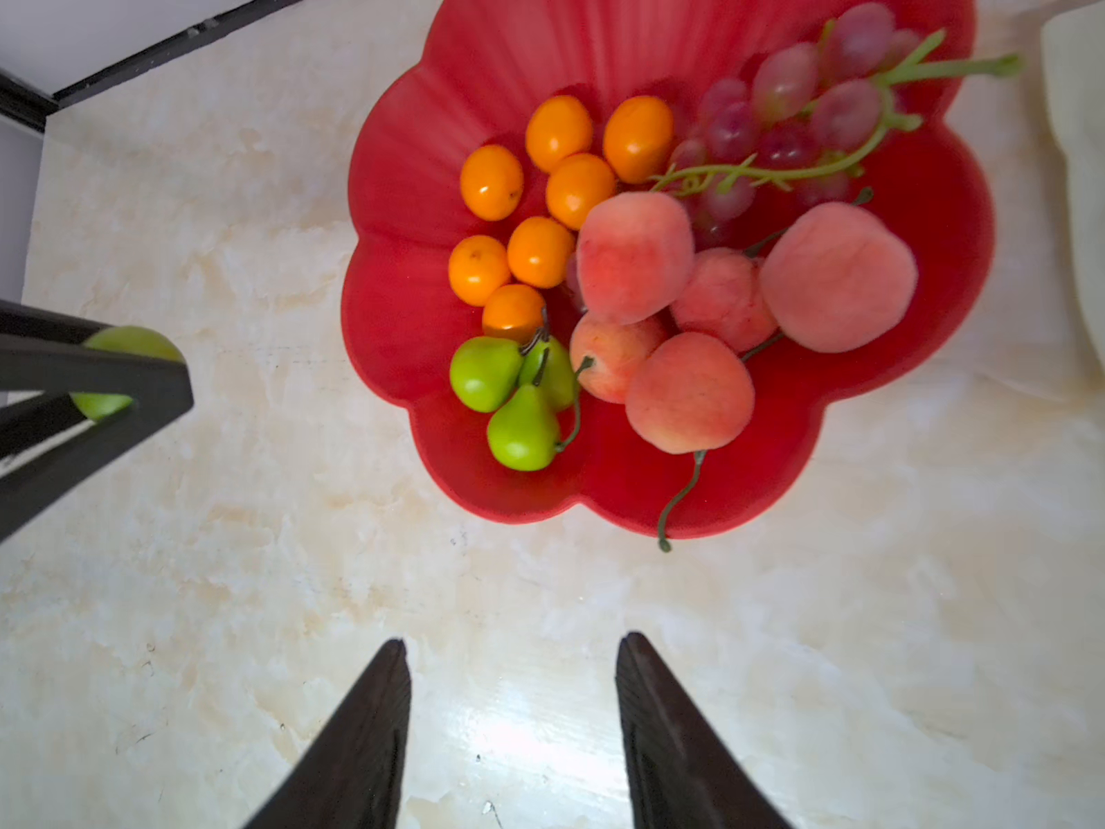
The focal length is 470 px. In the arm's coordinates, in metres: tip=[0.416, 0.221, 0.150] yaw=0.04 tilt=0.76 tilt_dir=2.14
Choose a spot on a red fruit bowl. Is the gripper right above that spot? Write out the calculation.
Red fruit bowl: at (527, 50)
Going straight down, the gripper lands at: (634, 559)
Error right in the picture ≈ -0.031 m
Error up in the picture ≈ 0.228 m
Picture right, in the arm's axes = (cos(yaw), sin(yaw)) = (cos(0.04), sin(0.04)) = (0.999, 0.040)
Picture up, in the arm's axes = (-sin(yaw), cos(yaw)) = (-0.040, 0.999)
Move = error right · picture right + error up · picture up = -0.031 · (0.999, 0.040) + 0.228 · (-0.040, 0.999) = (-0.040, 0.227) m
New position = tip + move = (0.416, 0.221) + (-0.040, 0.227) = (0.376, 0.448) m
Distance to move = √((-0.040)² + 0.227²) = 0.230 m
Lined up (within 0.02 m)? 0.230 ≥ 0.02, so no
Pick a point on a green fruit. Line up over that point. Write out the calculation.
Green fruit: at (486, 361)
Going straight down, the gripper lands at: (634, 559)
Error right in the picture ≈ -0.050 m
Error up in the picture ≈ 0.082 m
Picture right, in the arm's axes = (cos(yaw), sin(yaw)) = (cos(0.04), sin(0.04)) = (0.999, 0.040)
Picture up, in the arm's axes = (-sin(yaw), cos(yaw)) = (-0.040, 0.999)
Move = error right · picture right + error up · picture up = -0.050 · (0.999, 0.040) + 0.082 · (-0.040, 0.999) = (-0.053, 0.080) m
New position = tip + move = (0.416, 0.221) + (-0.053, 0.080) = (0.363, 0.301) m
Distance to move = √((-0.053)² + 0.080²) = 0.096 m
Lined up already (within 0.02 m)? 0.096 ≥ 0.02, so no
